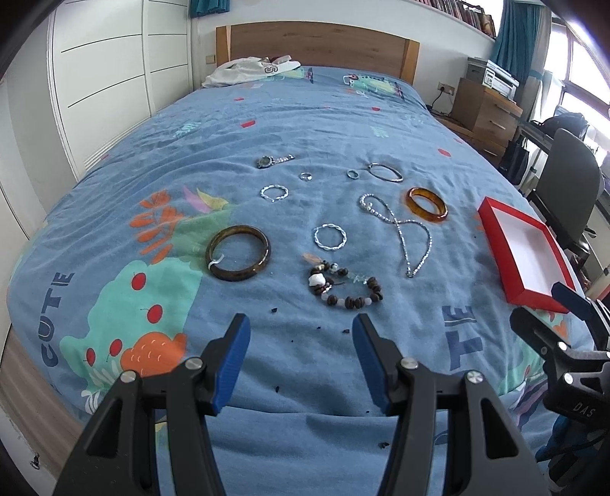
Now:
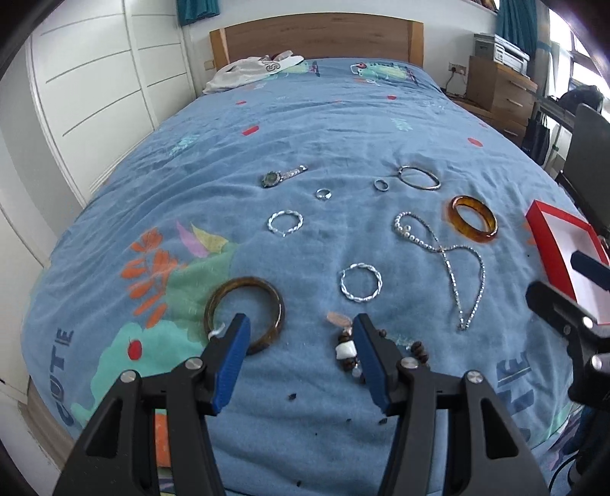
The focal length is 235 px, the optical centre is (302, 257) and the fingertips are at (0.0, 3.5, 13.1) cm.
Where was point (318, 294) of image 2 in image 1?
[297, 241]
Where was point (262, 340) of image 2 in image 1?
[251, 268]
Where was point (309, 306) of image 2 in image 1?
[290, 249]
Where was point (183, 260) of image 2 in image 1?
[189, 214]
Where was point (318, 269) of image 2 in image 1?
[298, 225]
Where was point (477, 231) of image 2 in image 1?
[428, 212]
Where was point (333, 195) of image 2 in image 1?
[313, 178]
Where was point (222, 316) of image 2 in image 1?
[220, 253]
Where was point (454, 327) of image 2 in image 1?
[403, 274]
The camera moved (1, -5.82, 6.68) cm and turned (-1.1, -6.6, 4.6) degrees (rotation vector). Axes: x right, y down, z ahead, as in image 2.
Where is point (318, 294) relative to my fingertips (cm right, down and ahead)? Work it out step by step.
In image 1: (297, 241)
Lens distortion: small
Corrected for the turn = (297, 241) rotated by (1.1, 6.6, -4.6) degrees = (323, 236)
Shift in y = 236 − 294 = -58 px
Pixels from centre = 236 − 257 = -21 px
Depth = (focal length × move down − pixels from centre × move ahead) ÷ shift = (235 × (-5.82) − (-21) × 6.68) ÷ (-58) = (-1367.7 − (-140.28)) ÷ (-58) = -1227.42 ÷ (-58) = 21.2 cm
Right of the camera = (x − centre x) × depth ÷ focal length = (318 − 302) × 21.2 ÷ 235 = 1.4 cm
Down from the camera = (y − centre y) × depth ÷ focal length = (294 − 257) × 21.2 ÷ 235 = 3.3 cm
Offset = (right, down, depth) − fingertips = (1.4, 3.3, 21.2) − (0.0, 3.5, 13.1) = (1.4, -0.2, 8.1) cm
Between the fingers? no
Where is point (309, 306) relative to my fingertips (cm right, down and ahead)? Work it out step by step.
In image 1: (290, 249)
Lens distortion: small
Corrected for the turn = (290, 249) rotated by (1.1, 6.6, -4.6) degrees = (316, 244)
Shift in y = 244 − 306 = -62 px
Pixels from centre = 244 − 257 = -13 px
Depth = (focal length × move down − pixels from centre × move ahead) ÷ shift = (235 × (-5.82) − (-13) × 6.68) ÷ (-62) = (-1367.7 − (-86.84)) ÷ (-62) = -1280.86 ÷ (-62) = 20.7 cm
Right of the camera = (x − centre x) × depth ÷ focal length = (309 − 302) × 20.7 ÷ 235 = 0.6 cm
Down from the camera = (y − centre y) × depth ÷ focal length = (306 − 257) × 20.7 ÷ 235 = 4.3 cm
Offset = (right, down, depth) − fingertips = (0.6, 4.3, 20.7) − (0.0, 3.5, 13.1) = (0.6, 0.8, 7.6) cm
Between the fingers? no
